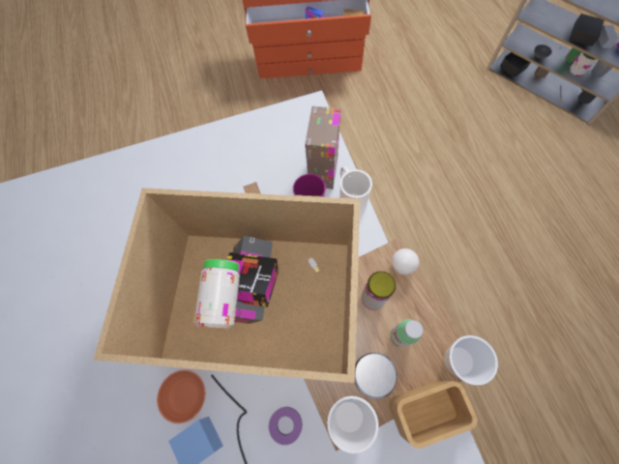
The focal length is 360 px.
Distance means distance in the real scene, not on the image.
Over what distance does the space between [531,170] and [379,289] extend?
157.5cm

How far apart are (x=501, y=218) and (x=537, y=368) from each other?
672 mm

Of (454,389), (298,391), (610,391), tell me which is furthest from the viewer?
(610,391)

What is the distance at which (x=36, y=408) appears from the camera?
0.733m

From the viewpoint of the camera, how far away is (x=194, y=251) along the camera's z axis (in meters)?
0.840

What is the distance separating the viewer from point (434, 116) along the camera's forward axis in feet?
6.415

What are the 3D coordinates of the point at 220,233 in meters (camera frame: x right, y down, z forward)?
(-0.206, 0.003, 0.825)

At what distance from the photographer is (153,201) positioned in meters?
0.683

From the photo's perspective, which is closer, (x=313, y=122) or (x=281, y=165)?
(x=313, y=122)

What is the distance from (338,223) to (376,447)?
1.421 ft

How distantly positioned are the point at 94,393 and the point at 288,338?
414mm

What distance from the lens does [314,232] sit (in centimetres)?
77.1

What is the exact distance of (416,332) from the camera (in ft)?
2.089

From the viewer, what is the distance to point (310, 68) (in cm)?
204.3

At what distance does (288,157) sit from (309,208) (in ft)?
1.029

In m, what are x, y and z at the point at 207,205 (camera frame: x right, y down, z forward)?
(-0.195, -0.051, 0.684)

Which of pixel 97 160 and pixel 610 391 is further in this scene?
pixel 610 391

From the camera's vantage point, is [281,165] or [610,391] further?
[610,391]

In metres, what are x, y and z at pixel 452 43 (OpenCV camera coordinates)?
(0.854, -1.126, 2.143)

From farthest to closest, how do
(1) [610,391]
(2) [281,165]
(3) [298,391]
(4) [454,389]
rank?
(1) [610,391]
(2) [281,165]
(3) [298,391]
(4) [454,389]

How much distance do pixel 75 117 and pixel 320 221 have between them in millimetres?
2023

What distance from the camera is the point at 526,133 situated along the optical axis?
1.889 metres

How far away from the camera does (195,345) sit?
762mm
